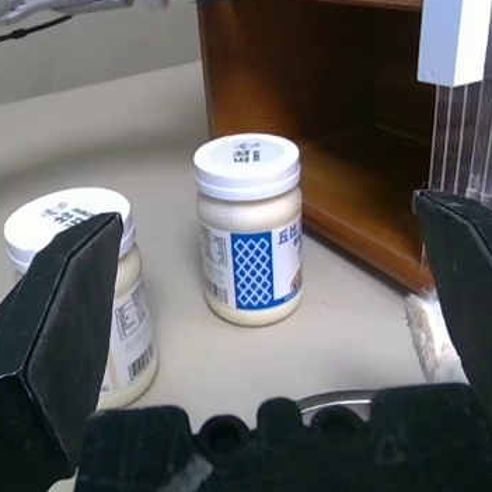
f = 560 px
[request] how wide would u say the white bottle at pixel [248, 173] is
Give it in centimetres. Digits only.
[reply] 5.0
[request] What's the camera's distance to the white bottle at pixel [248, 173], in centimetres? Digits only.
[reply] 26.3
[request] how long is the white bottle at pixel [248, 173]
Give it in centimetres. Digits only.
[reply] 9.9
